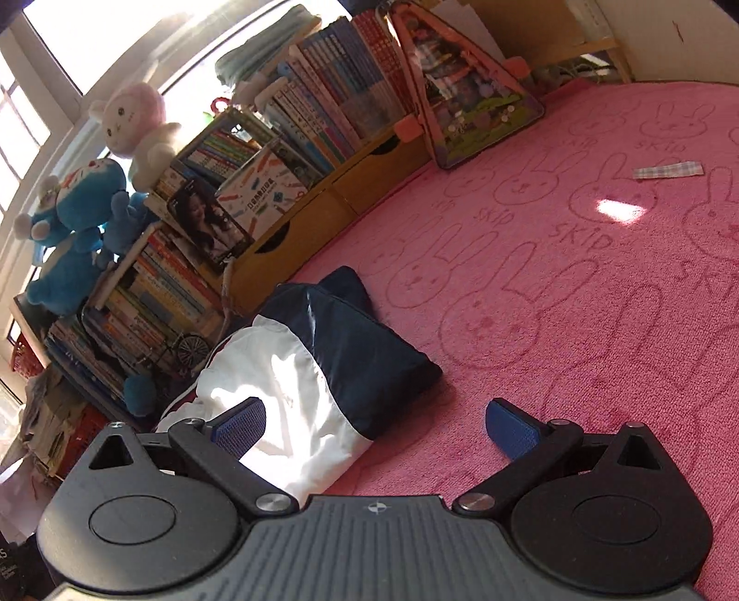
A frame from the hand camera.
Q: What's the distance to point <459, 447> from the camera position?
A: 153 mm
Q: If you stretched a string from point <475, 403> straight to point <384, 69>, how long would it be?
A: 568 mm
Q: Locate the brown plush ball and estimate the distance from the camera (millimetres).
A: no brown plush ball visible
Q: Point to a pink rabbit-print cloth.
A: <578, 278>
